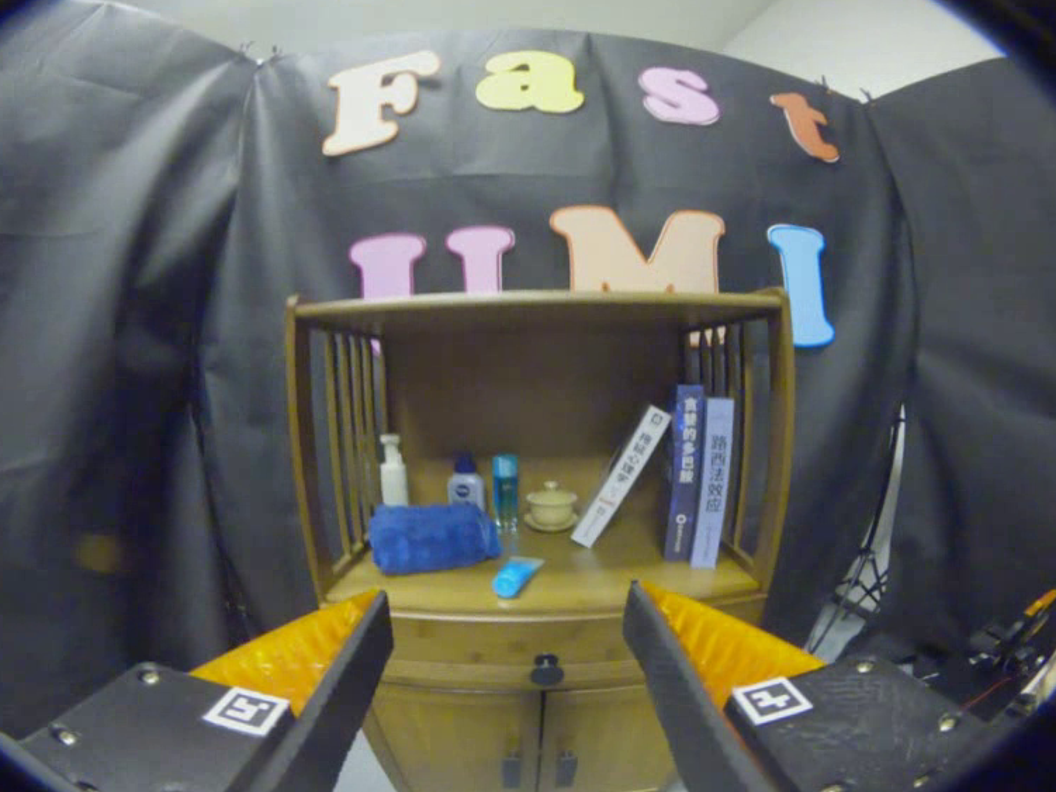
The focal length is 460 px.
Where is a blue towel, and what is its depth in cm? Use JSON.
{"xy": [425, 536], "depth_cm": 58.9}
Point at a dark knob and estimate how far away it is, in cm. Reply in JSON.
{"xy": [544, 677], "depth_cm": 46.2}
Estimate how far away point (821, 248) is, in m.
0.827
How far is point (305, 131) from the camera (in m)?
0.776
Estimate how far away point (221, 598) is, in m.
0.709
